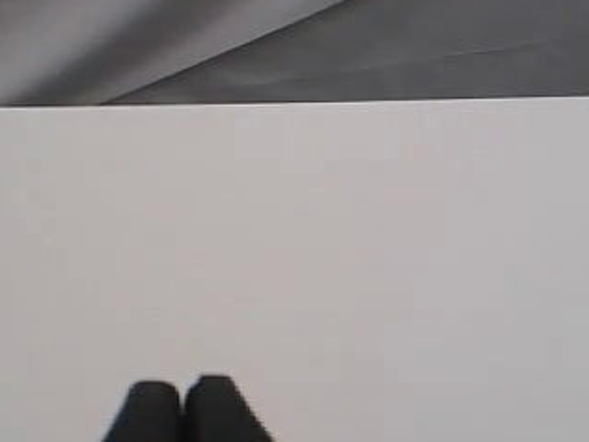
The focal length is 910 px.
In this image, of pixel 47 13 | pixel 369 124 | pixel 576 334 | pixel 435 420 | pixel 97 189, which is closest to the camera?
pixel 435 420

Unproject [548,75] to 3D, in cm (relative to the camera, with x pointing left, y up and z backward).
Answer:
(-31.8, 18.4, -122.8)

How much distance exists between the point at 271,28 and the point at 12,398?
812 mm

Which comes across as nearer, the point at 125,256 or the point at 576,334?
the point at 576,334

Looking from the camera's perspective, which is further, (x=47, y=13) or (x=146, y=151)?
(x=47, y=13)

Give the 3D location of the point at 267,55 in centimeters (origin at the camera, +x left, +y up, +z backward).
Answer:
(3.5, 20.8, -116.1)

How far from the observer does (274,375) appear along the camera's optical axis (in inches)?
16.27

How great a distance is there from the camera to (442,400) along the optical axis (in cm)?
40.0

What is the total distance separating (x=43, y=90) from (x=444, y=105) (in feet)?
2.112

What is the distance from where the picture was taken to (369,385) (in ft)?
1.336

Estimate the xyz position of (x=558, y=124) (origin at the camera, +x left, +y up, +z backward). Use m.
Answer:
(-0.169, 0.063, -0.628)

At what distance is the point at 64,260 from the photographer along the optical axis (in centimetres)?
49.7

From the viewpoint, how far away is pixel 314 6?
1.134 metres

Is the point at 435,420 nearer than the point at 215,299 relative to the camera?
Yes

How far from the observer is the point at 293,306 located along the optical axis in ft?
1.500

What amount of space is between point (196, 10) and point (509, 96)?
420 millimetres

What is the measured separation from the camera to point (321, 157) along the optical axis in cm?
59.8

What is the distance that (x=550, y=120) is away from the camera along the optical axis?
0.634 metres

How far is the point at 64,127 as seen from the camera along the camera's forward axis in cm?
64.7

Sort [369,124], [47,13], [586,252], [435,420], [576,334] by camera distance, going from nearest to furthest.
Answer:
[435,420], [576,334], [586,252], [369,124], [47,13]

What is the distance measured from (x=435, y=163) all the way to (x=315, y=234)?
0.110 meters

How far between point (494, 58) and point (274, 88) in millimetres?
276

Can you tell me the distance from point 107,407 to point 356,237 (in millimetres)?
180
